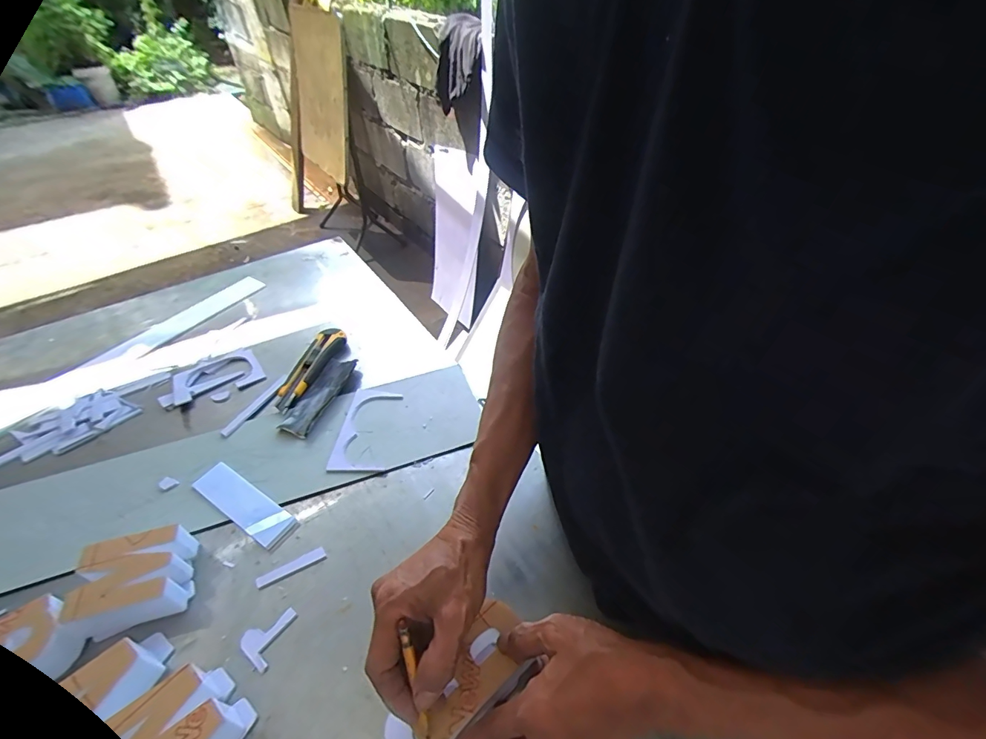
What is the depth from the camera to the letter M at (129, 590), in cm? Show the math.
Edges: (63, 602), (196, 555)
Physical size across the view ~ 13.3 cm
Size in the image = sqrt((196 - 63)**2 + (602 - 555)**2) = 141 px
Focal length ~ 460 px
Distance = focal length * physical size / size in the image = 460 * 13.3 / 141 = 43.4 cm
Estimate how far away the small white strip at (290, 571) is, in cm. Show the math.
Edges: (255, 586), (325, 551)
Physical size across the view ~ 7.8 cm
Size in the image = sqrt((325 - 255)**2 + (586 - 551)**2) = 78 px
Distance = focal length * physical size / size in the image = 460 * 7.8 / 78 = 46.0 cm
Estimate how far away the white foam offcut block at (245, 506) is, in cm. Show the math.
Edges: (206, 472), (285, 538)
Physical size across the view ~ 11.6 cm
Size in the image = sqrt((285 - 206)**2 + (538 - 472)**2) = 103 px
Distance = focal length * physical size / size in the image = 460 * 11.6 / 103 = 51.8 cm
